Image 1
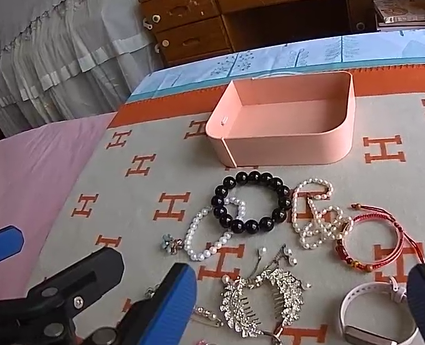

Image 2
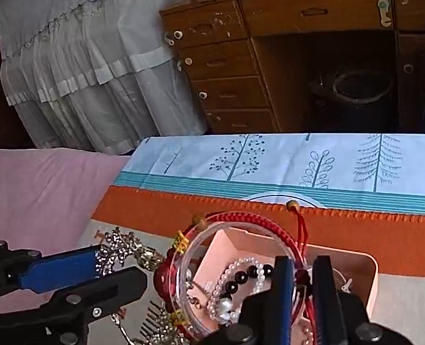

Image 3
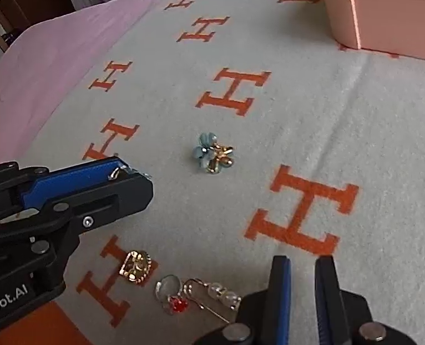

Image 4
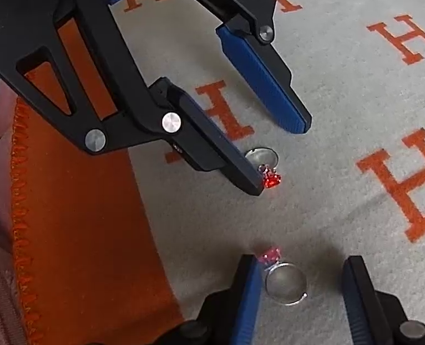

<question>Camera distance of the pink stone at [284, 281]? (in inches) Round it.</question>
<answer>5</answer>
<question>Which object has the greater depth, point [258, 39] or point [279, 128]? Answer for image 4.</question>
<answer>point [279, 128]</answer>
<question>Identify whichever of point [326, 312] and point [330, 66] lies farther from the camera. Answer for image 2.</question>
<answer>point [330, 66]</answer>
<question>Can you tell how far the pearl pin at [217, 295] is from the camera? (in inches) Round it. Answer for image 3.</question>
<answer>6</answer>
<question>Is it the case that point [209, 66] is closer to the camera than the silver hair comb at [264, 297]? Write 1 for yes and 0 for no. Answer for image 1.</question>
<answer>0</answer>
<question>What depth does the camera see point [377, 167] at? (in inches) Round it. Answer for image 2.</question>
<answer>16</answer>
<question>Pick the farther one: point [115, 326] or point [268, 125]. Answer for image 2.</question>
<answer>point [268, 125]</answer>
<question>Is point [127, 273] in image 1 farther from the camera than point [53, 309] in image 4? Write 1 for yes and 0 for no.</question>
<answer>1</answer>
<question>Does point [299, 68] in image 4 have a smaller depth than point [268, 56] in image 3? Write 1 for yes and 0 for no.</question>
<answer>1</answer>
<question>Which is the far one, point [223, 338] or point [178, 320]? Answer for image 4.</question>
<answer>point [178, 320]</answer>
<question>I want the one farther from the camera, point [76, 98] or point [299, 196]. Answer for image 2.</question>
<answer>point [76, 98]</answer>
